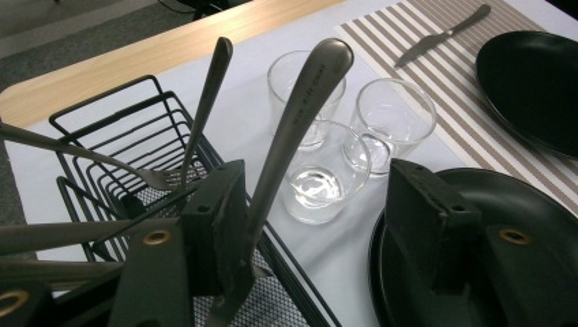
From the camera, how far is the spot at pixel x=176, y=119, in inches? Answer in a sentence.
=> In this image, the depth of the spot at pixel x=176, y=119 is roughly 13.6 inches.
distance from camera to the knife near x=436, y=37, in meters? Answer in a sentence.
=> Seen from the camera, the knife near x=436, y=37 lies at a depth of 0.435 meters.
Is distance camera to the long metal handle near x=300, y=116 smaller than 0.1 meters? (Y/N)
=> N
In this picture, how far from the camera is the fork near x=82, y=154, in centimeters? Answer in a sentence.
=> From where the picture was taken, the fork near x=82, y=154 is about 18.9 centimeters away.
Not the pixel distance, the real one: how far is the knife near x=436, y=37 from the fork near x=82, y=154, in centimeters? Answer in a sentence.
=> The Euclidean distance from the knife near x=436, y=37 to the fork near x=82, y=154 measures 46.6 centimeters.
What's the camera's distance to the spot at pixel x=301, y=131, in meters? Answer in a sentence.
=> Relative to the camera, the spot at pixel x=301, y=131 sits at a depth of 0.134 meters.
